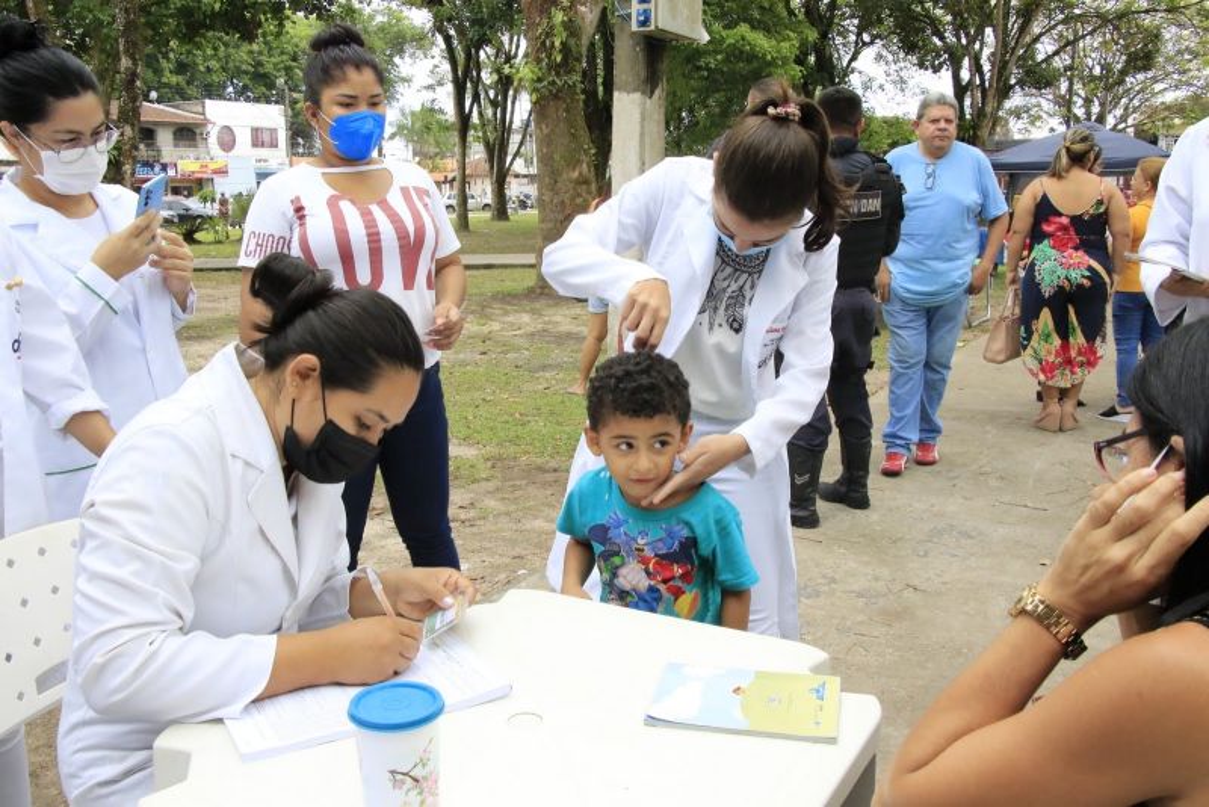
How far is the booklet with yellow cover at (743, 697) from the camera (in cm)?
149.8
